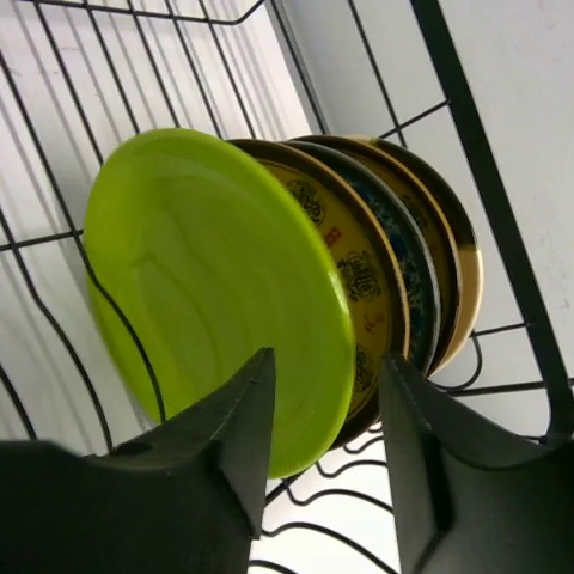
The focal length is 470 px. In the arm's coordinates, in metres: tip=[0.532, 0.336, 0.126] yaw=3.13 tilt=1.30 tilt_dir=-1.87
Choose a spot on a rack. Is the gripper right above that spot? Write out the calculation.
Rack: at (53, 80)
Where the gripper would land: (154, 393)
Gap right in the image: about -0.065 m
Gap up in the image: about 0.161 m
Image right, in the arm's axes = (cos(yaw), sin(yaw)) = (cos(3.13), sin(3.13)) = (-1.000, 0.012)
Image up, in the arm's axes = (-sin(yaw), cos(yaw)) = (-0.012, -1.000)
Move = gap right * image right + gap up * image up = -0.065 * (-1.000, 0.012) + 0.161 * (-0.012, -1.000) = (0.063, -0.162) m
New position = tip + move = (0.532, 0.336) + (0.063, -0.162) = (0.595, 0.174) m
Length of the move = sqrt(0.063^2 + (-0.162)^2) = 0.174 m
Lined up (within 0.02 m)? 0.174 >= 0.02, so no
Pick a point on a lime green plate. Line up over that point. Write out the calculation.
Lime green plate: at (217, 268)
Where the gripper would land: (154, 393)
Gap right in the image: about -0.011 m (measured in the arm's xy plane; from this camera angle, the point appears right of the landing spot)
Gap up in the image: about 0.043 m
Image right, in the arm's axes = (cos(yaw), sin(yaw)) = (cos(3.13), sin(3.13)) = (-1.000, 0.012)
Image up, in the arm's axes = (-sin(yaw), cos(yaw)) = (-0.012, -1.000)
Move = gap right * image right + gap up * image up = -0.011 * (-1.000, 0.012) + 0.043 * (-0.012, -1.000) = (0.010, -0.043) m
New position = tip + move = (0.532, 0.336) + (0.010, -0.043) = (0.542, 0.293) m
Length of the move = sqrt(0.010^2 + (-0.043)^2) = 0.044 m
Already lined up (within 0.02 m)? 0.044 >= 0.02, so no
